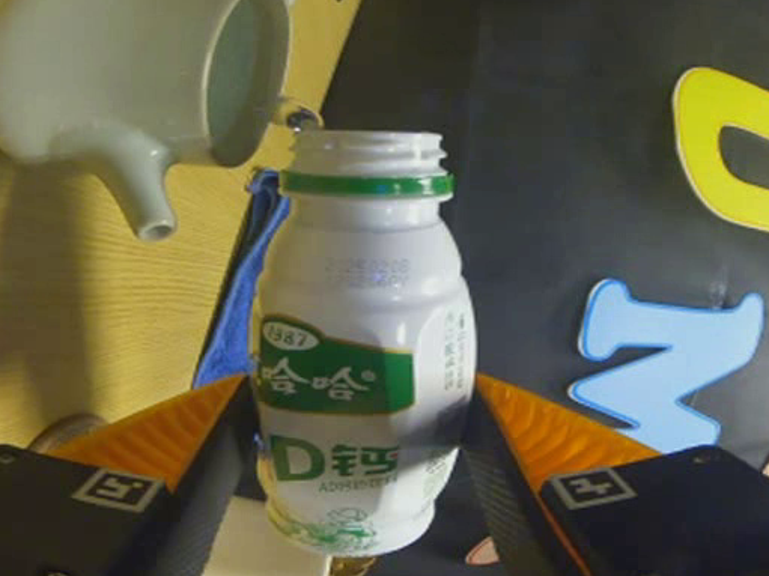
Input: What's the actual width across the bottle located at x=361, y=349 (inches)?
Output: 2 inches
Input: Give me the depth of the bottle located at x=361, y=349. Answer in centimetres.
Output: 11 centimetres
